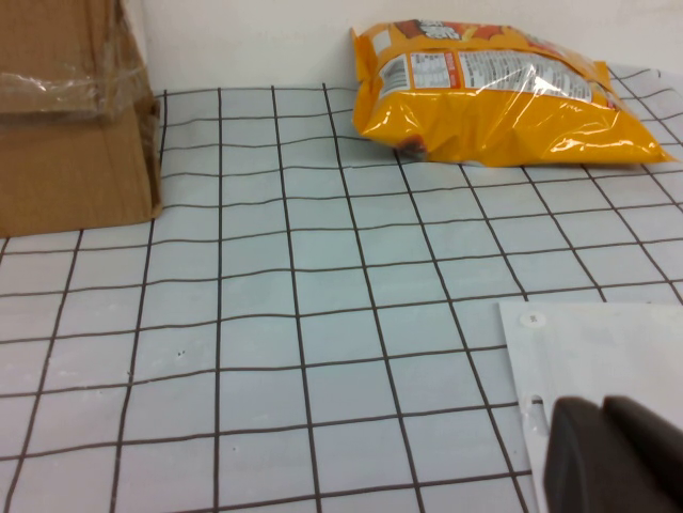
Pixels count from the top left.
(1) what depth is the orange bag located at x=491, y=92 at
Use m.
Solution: Around 0.505 metres
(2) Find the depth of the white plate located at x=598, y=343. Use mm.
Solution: Around 402 millimetres
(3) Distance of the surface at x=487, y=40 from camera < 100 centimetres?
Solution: Yes
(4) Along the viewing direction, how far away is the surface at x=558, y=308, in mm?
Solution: Around 423 millimetres
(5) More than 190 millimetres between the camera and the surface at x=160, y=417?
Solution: Yes
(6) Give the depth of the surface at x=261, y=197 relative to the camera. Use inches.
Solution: Around 20.0 inches
